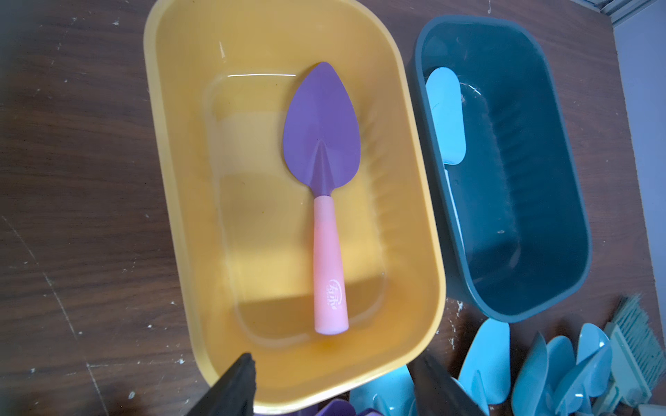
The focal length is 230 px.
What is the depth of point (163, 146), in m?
0.127
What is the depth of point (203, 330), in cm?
13.0
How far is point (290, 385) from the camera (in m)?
0.144
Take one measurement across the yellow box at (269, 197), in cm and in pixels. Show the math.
Real span ~ 16.3 cm
Opposite edges: (169, 215), (424, 171)
Apparent span = sqrt((424 - 169)**2 + (215 - 171)**2) = 259 px
